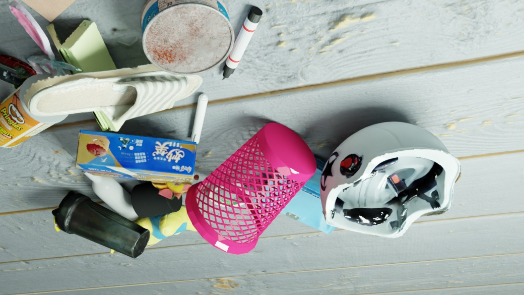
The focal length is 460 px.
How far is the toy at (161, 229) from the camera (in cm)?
114.9
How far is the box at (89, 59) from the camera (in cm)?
74.6
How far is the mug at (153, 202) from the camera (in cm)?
106.0
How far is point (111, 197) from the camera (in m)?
1.022
